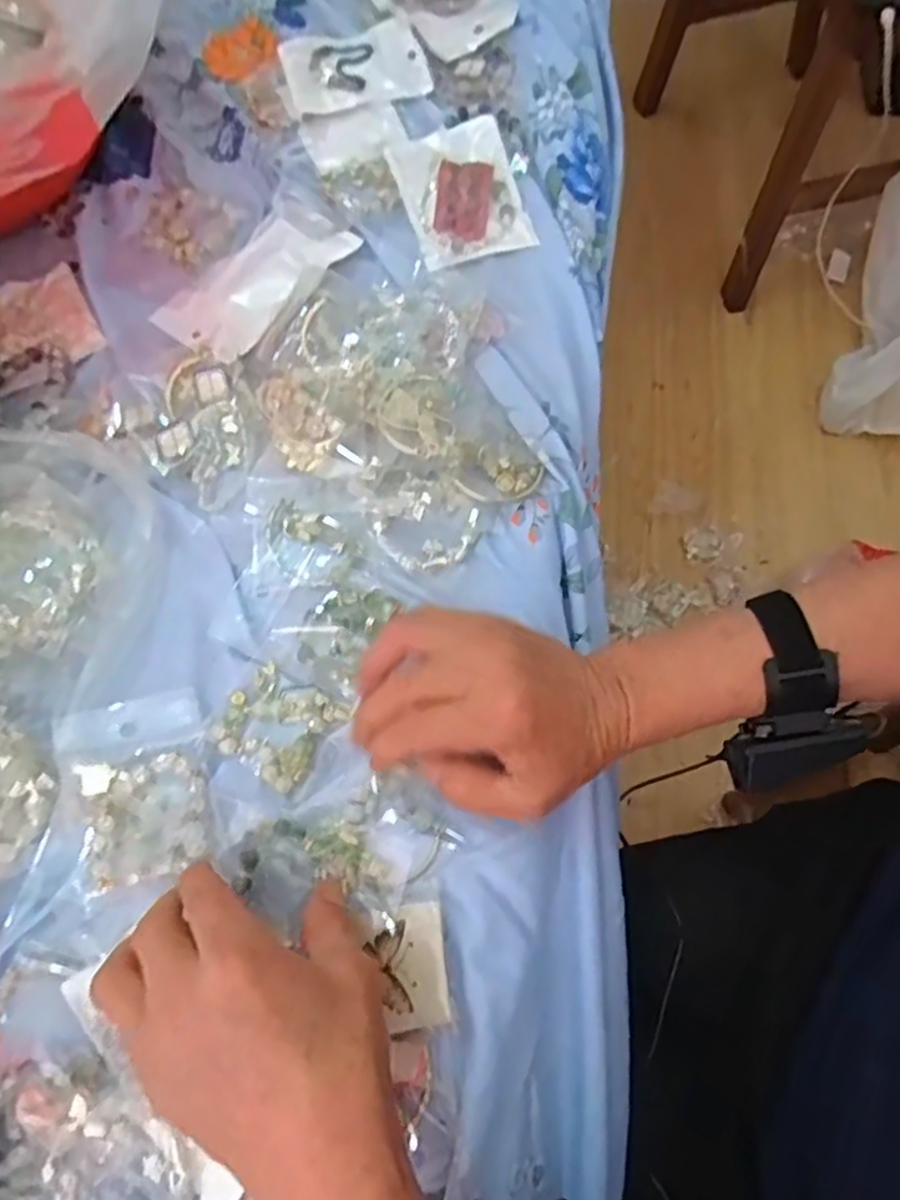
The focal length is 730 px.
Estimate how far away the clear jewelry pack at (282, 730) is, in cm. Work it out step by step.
Opposite edges: (350, 694), (281, 794)
Physical size ≈ 6.4 cm
Apparent size = √((350 - 281)² + (794 - 694)²) = 121 px
Depth = focal length · physical size / apparent size = 730 · 6.4 / 121 = 38.6 cm
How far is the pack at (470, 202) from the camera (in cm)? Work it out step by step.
Opposite edges: (437, 131), (482, 258)
Physical size ≈ 9.0 cm
Apparent size = √((482 - 437)² + (258 - 131)²) = 135 px
Depth = focal length · physical size / apparent size = 730 · 9.0 / 135 = 48.7 cm
